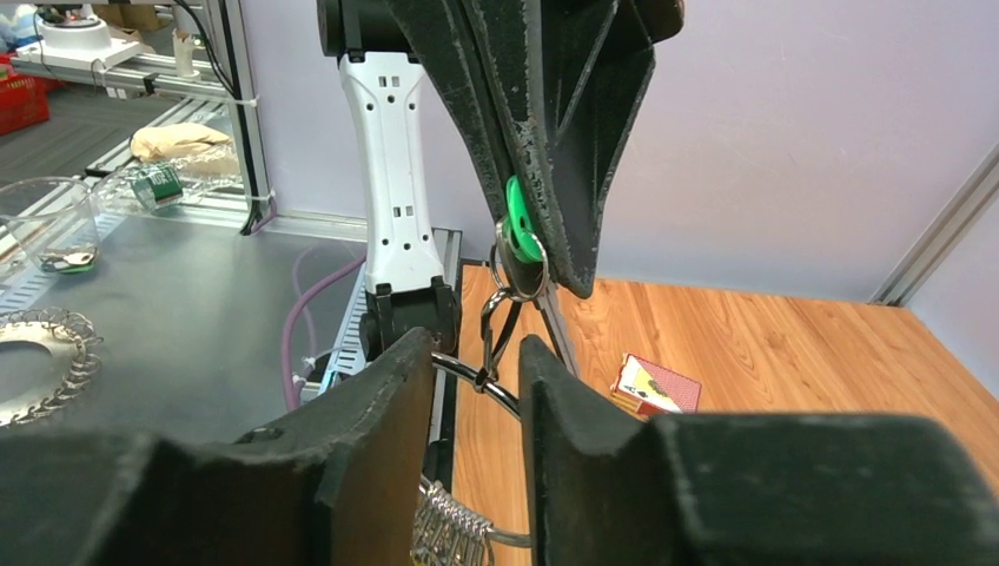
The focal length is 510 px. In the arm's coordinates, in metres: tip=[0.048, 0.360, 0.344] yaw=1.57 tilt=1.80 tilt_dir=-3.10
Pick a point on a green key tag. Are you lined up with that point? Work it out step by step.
Green key tag: at (518, 230)
Spot straight below the gripper: (474, 341)
Gap right in the image ≈ 0.007 m
Gap up in the image ≈ -0.003 m
Image right, in the arm's axes = (cos(yaw), sin(yaw)) = (cos(1.57), sin(1.57)) = (0.001, 1.000)
Image up, in the arm's axes = (-sin(yaw), cos(yaw)) = (-1.000, 0.001)
Move = gap right * image right + gap up * image up = 0.007 * (0.001, 1.000) + (-0.003) * (-1.000, 0.001) = (0.003, 0.007) m
Target = tip + move = (0.048, 0.360) + (0.003, 0.007) = (0.051, 0.367) m
Length of the move = sqrt(0.003^2 + 0.007^2) = 0.008 m
Lined up (within 0.02 m)? 0.008 < 0.02, so yes
